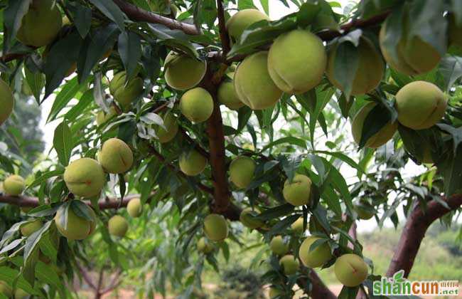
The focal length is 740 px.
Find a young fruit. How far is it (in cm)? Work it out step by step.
Pixel: (297, 61)
Endpoints: (288, 93), (305, 30)
Size in the image = √((305 − 288)² + (93 − 30)²) = 65 px
Physical size ≈ 6.3 cm
Distance = focal length × physical size ÷ size in the image = 740 × 6.3 ÷ 65 = 71.7 cm
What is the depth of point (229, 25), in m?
0.85
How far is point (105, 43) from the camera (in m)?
0.79
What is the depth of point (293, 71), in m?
0.71
